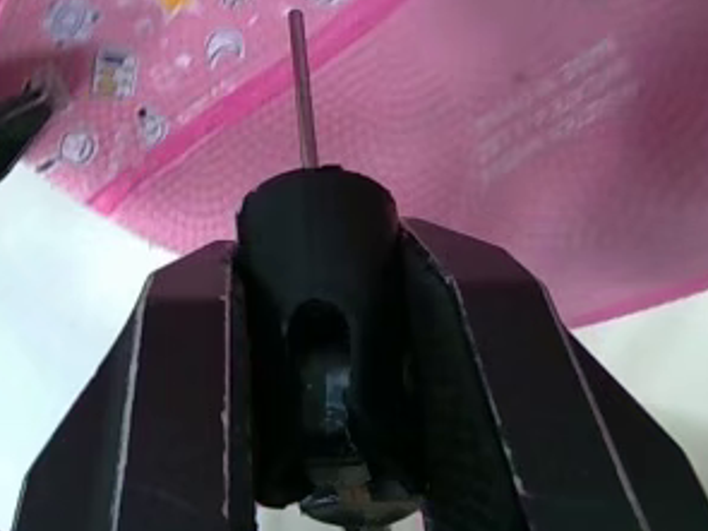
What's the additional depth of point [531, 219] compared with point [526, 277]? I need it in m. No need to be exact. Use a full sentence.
Along the optical axis, point [531, 219] is offset behind point [526, 277] by 0.06 meters.
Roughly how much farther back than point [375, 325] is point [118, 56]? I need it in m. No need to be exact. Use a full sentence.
The depth of point [118, 56] exceeds that of point [375, 325] by 0.08 meters.
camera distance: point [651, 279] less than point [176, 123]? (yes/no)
yes
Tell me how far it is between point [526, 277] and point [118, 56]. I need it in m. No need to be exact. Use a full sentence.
Point [526, 277] and point [118, 56] sit about 0.11 meters from each other.
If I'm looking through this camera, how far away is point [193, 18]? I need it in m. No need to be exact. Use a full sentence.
The range from the camera to point [193, 18] is 0.16 meters.
